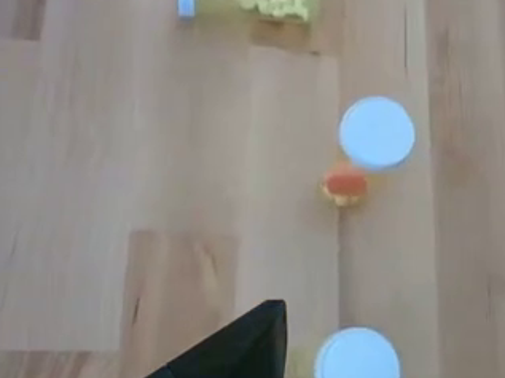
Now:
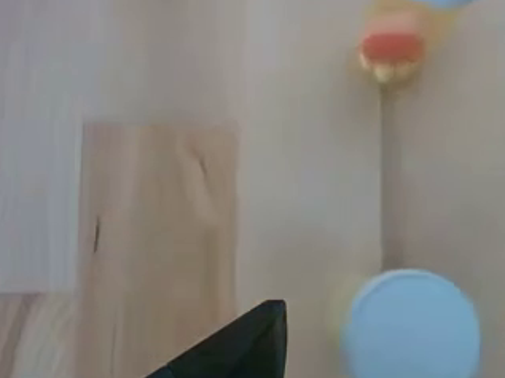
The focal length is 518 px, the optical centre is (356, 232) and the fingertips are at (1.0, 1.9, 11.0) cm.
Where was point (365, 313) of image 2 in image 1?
[329, 354]
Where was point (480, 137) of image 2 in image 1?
[407, 243]
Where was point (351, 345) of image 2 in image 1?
out of view
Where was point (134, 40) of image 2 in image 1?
[168, 175]
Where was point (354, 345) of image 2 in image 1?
[320, 377]
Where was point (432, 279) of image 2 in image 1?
[374, 334]
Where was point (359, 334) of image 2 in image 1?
[326, 362]
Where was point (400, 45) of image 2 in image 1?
[352, 183]
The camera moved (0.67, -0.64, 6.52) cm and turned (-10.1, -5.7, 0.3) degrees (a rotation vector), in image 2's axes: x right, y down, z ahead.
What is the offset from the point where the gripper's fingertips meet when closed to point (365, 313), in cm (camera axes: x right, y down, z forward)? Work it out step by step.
In image 1: (329, 354)
Lens distortion: small
With the camera's turn undone = (329, 354) rotated by (10.1, 5.7, -0.3) degrees = (381, 260)
Shift in y = 260 - 313 = -53 px
Pixels from centre = 260 - 232 = 28 px
Depth = (focal length × move down - pixels from centre × move ahead) / shift = (518 × (-0.64) - 28 × 6.52) / (-53) = (-331.52 - 182.56) / (-53) = -514.08 / (-53) = 9.7 cm
Right of the camera = (x - centre x) × depth / focal length = (365 - 356) × 9.7 / 518 = 0.2 cm
Down from the camera = (y - centre y) × depth / focal length = (313 - 232) × 9.7 / 518 = 1.5 cm
Offset = (right, down, depth) - fingertips = (0.2, 1.5, 9.7) - (1.0, 1.9, 11.0) = (-0.8, -0.4, -1.3) cm
Is that point where the fingertips would close? yes
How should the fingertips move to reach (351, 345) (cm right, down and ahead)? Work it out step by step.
In image 1: out of view, so can't triangulate
Estimated depth ≈ 9.1 cm
Right of the camera = (x - centre x) × depth / focal length = (351 - 356) × 9.1 / 518 = -0.1 cm
Down from the camera = (y - centre y) × depth / focal length = (345 - 232) × 9.1 / 518 = 2.0 cm
Offset = (right, down, depth) - fingertips = (-0.1, 2.0, 9.1) - (1.0, 1.9, 11.0) = (-1.1, 0.1, -1.9) cm
Is that point where the fingertips would close? yes
